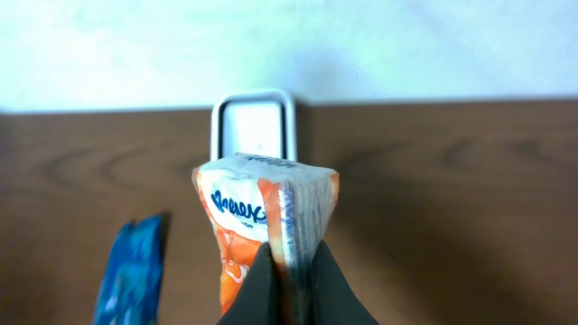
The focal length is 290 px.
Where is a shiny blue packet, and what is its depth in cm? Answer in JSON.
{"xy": [127, 302], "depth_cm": 27.7}
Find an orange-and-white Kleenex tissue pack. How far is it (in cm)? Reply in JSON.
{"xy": [267, 195], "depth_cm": 8.2}
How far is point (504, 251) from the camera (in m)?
0.30
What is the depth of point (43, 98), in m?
0.42
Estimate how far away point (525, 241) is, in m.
0.30
